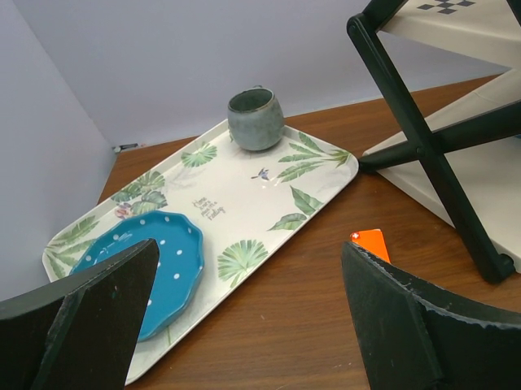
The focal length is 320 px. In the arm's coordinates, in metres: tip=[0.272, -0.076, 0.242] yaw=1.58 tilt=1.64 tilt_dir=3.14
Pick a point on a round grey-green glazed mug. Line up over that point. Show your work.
Round grey-green glazed mug: at (256, 118)
Spot straight below the gripper: (306, 387)
Error right in the picture ≈ -0.035 m
Error up in the picture ≈ 0.361 m
Picture right, in the arm's axes = (cos(yaw), sin(yaw)) = (cos(1.58), sin(1.58)) = (-0.009, 1.000)
Picture up, in the arm's axes = (-sin(yaw), cos(yaw)) = (-1.000, -0.009)
Move = error right × picture right + error up × picture up = -0.035 × (-0.009, 1.000) + 0.361 × (-1.000, -0.009) = (-0.361, -0.038) m
Target = tip + move = (0.272, -0.076) + (-0.361, -0.038) = (-0.089, -0.114) m
Length of the move = √((-0.361)² + (-0.038)²) = 0.363 m
Already lined up (within 0.02 m)? 0.363 ≥ 0.02, so no
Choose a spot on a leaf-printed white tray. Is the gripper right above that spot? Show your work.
Leaf-printed white tray: at (248, 201)
Spot straight below the gripper: (306, 387)
Error right in the picture ≈ -0.063 m
Error up in the picture ≈ 0.256 m
Picture right, in the arm's axes = (cos(yaw), sin(yaw)) = (cos(1.58), sin(1.58)) = (-0.009, 1.000)
Picture up, in the arm's axes = (-sin(yaw), cos(yaw)) = (-1.000, -0.009)
Move = error right × picture right + error up × picture up = -0.063 × (-0.009, 1.000) + 0.256 × (-1.000, -0.009) = (-0.255, -0.065) m
Target = tip + move = (0.272, -0.076) + (-0.255, -0.065) = (0.017, -0.141) m
Length of the move = √((-0.255)² + (-0.065)²) = 0.263 m
Lined up (within 0.02 m)? 0.263 ≥ 0.02, so no
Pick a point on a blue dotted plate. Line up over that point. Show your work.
Blue dotted plate: at (177, 239)
Spot straight below the gripper: (306, 387)
Error right in the picture ≈ -0.160 m
Error up in the picture ≈ 0.189 m
Picture right, in the arm's axes = (cos(yaw), sin(yaw)) = (cos(1.58), sin(1.58)) = (-0.009, 1.000)
Picture up, in the arm's axes = (-sin(yaw), cos(yaw)) = (-1.000, -0.009)
Move = error right × picture right + error up × picture up = -0.160 × (-0.009, 1.000) + 0.189 × (-1.000, -0.009) = (-0.188, -0.162) m
Target = tip + move = (0.272, -0.076) + (-0.188, -0.162) = (0.084, -0.238) m
Length of the move = √((-0.188)² + (-0.162)²) = 0.248 m
Already lined up (within 0.02 m)? 0.248 ≥ 0.02, so no
